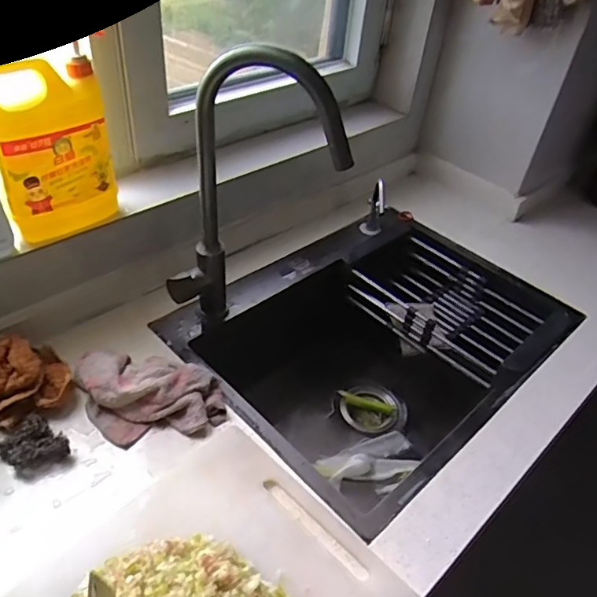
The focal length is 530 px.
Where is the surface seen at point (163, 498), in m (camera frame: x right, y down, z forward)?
(-0.159, 0.236, 0.628)

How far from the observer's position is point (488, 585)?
1.682m

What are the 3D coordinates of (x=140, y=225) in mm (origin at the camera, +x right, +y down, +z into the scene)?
(-273, -126, 921)

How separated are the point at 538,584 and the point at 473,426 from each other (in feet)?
3.803

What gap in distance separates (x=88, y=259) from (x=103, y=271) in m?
0.032

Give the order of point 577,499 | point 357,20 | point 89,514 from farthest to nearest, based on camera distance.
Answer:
1. point 577,499
2. point 357,20
3. point 89,514

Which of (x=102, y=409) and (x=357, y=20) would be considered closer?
(x=102, y=409)

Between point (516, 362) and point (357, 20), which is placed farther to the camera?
point (357, 20)

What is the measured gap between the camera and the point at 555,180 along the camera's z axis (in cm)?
133.4

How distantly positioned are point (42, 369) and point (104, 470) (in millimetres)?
167

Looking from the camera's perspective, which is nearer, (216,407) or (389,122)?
(216,407)

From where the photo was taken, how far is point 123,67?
0.826 metres

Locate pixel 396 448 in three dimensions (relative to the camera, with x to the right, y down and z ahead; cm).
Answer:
(18.5, 28.5, 100.9)

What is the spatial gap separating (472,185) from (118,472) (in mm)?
1050

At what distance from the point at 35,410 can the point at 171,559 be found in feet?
0.916

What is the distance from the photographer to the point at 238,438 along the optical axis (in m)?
0.700

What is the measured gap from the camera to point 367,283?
3.478 ft

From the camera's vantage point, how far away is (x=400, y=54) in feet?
4.080

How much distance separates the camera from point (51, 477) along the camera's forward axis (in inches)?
25.63

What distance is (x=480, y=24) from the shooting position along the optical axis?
42.30 inches

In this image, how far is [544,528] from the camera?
1645mm

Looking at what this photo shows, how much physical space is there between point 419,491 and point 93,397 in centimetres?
44.3

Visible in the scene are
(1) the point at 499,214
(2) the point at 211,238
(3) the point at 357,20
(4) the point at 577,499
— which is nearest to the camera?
(2) the point at 211,238
